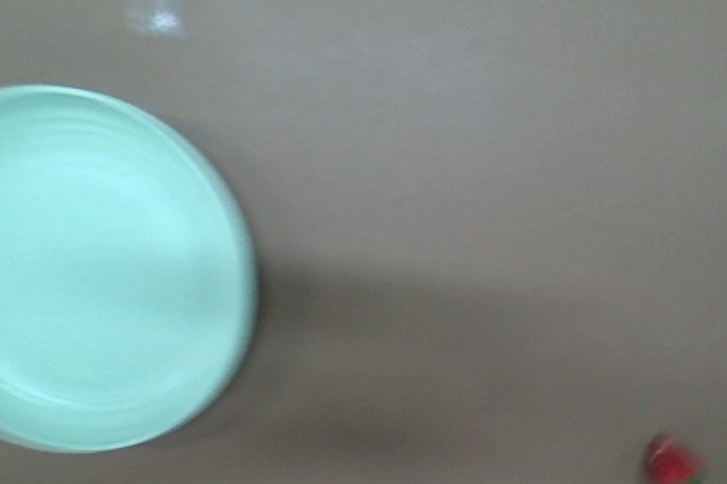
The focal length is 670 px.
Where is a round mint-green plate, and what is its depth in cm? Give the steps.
Position in the image: (59, 253)
Edge pixels: (59, 88), (59, 450)
Apparent size = 450 − 88 = 362 px
Actual size ≈ 19.7 cm
Depth = focal length × actual size / apparent size = 670 × 19.7 / 362 = 36.5 cm
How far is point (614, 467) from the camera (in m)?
0.42
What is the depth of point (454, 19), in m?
0.35
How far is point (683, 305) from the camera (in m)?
0.39
